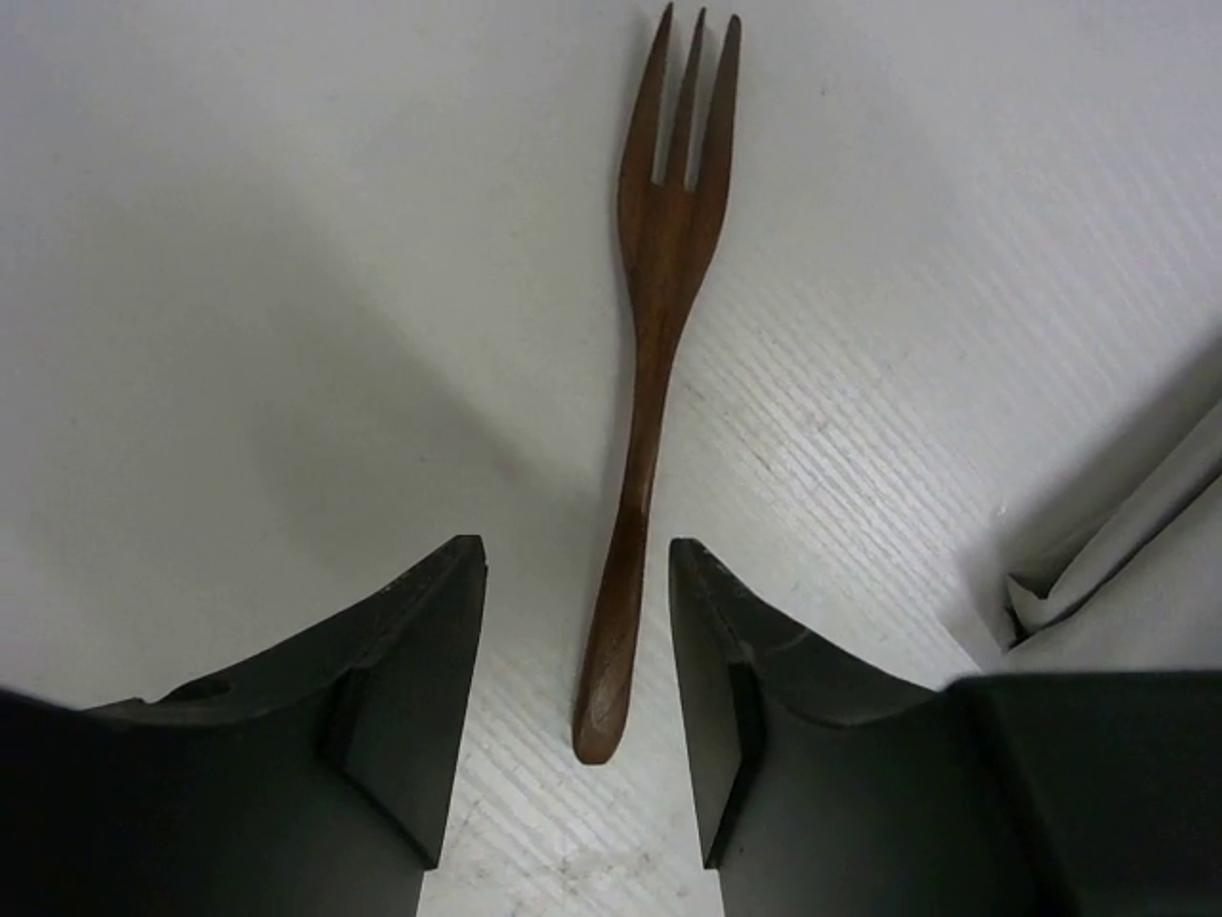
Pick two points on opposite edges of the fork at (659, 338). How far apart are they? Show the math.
Actual size ~ 14.5 cm
Edges: (624, 730), (684, 72)
Size in the image = sqrt((684 - 624)**2 + (730 - 72)**2) = 661 px
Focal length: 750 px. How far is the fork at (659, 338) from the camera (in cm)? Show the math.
Depth = focal length * actual size / size in the image = 750 * 14.5 / 661 = 16.5 cm
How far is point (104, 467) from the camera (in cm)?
15.6
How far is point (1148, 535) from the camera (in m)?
0.174
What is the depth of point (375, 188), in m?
0.154
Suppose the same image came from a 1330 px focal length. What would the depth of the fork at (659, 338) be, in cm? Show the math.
Depth = focal length * actual size / size in the image = 1330 * 14.5 / 661 = 29.2 cm
